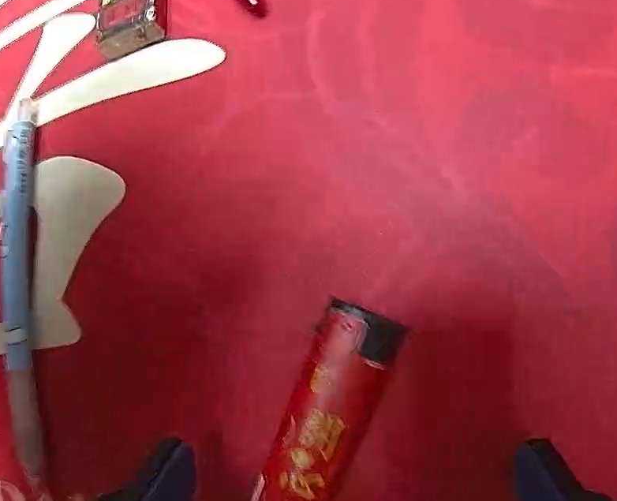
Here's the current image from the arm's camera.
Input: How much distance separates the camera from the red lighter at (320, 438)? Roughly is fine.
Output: ~12 cm
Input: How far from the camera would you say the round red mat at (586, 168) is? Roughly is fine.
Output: ~12 cm
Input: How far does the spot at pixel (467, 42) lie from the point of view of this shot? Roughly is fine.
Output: ~14 cm
